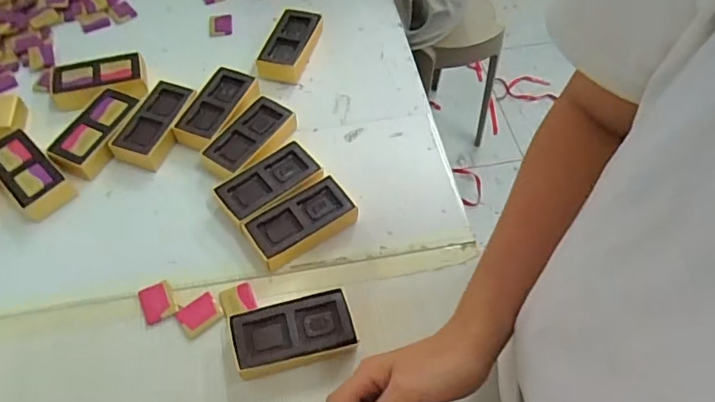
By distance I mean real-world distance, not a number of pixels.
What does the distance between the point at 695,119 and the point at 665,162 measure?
0.023 m

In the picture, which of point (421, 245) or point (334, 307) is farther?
point (421, 245)

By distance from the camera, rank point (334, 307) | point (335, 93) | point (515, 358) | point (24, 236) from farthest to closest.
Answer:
point (335, 93) → point (24, 236) → point (334, 307) → point (515, 358)

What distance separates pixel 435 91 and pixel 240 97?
1.023m

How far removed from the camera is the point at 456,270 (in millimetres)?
565

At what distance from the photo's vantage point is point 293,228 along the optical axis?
55.8cm

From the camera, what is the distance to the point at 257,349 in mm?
491

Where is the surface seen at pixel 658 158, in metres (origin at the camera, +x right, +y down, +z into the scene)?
(0.131, -0.019, 0.231)

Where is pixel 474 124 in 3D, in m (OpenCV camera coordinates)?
(0.358, -0.237, 1.613)

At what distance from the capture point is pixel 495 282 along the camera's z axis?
14.11 inches

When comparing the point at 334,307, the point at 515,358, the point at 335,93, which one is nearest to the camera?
the point at 515,358

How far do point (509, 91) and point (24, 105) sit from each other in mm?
1343

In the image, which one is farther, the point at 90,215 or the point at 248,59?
the point at 248,59

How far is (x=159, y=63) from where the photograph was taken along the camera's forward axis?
733 mm

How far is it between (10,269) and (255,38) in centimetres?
42.9

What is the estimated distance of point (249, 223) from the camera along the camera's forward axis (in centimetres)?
55.9

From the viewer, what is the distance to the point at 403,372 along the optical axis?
343mm

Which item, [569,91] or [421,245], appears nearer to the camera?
[569,91]

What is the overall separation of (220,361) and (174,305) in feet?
0.247

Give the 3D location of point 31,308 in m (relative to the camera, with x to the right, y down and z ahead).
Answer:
(-0.338, 0.112, 0.538)

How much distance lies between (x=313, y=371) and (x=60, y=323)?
0.861 feet

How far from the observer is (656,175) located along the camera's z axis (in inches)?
9.18

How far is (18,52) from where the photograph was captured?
2.353ft
